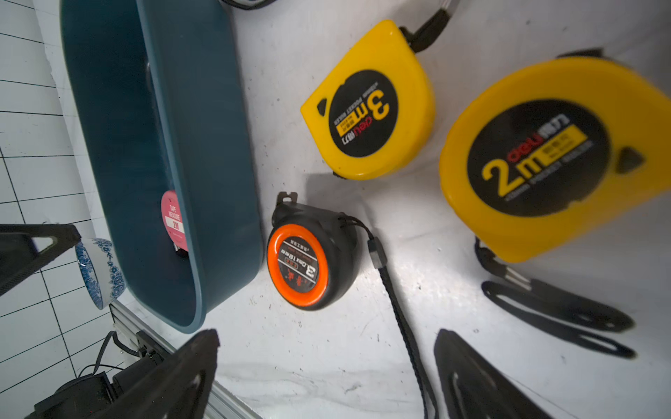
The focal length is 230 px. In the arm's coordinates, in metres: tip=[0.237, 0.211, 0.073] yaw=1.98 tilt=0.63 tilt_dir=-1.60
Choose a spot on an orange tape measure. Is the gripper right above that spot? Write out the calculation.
Orange tape measure: at (305, 265)
Where the gripper would land: (379, 283)
Gap right in the image: about -0.032 m
Gap up in the image: about 0.015 m
Image right, in the arm's axes = (cos(yaw), sin(yaw)) = (cos(1.98), sin(1.98)) = (-0.398, 0.917)
Image up, in the arm's axes = (-sin(yaw), cos(yaw)) = (-0.917, -0.398)
Move = gap right * image right + gap up * image up = -0.032 * (-0.398, 0.917) + 0.015 * (-0.917, -0.398) = (-0.001, -0.035) m
New position = tip + move = (0.237, 0.211) + (-0.001, -0.035) = (0.236, 0.176) m
Length of the move = sqrt((-0.001)^2 + (-0.035)^2) = 0.035 m
Lined up (within 0.02 m)? 0.035 >= 0.02, so no
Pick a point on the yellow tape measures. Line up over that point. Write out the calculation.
Yellow tape measures: at (367, 105)
Where the gripper would land: (379, 283)
Gap right in the image: about -0.001 m
Gap up in the image: about 0.090 m
Image right, in the arm's axes = (cos(yaw), sin(yaw)) = (cos(1.98), sin(1.98)) = (-0.398, 0.917)
Image up, in the arm's axes = (-sin(yaw), cos(yaw)) = (-0.917, -0.398)
Move = gap right * image right + gap up * image up = -0.001 * (-0.398, 0.917) + 0.090 * (-0.917, -0.398) = (-0.082, -0.037) m
New position = tip + move = (0.237, 0.211) + (-0.082, -0.037) = (0.155, 0.174) m
Length of the move = sqrt((-0.082)^2 + (-0.037)^2) = 0.090 m
Lined up before moving (within 0.02 m)? 0.090 >= 0.02, so no
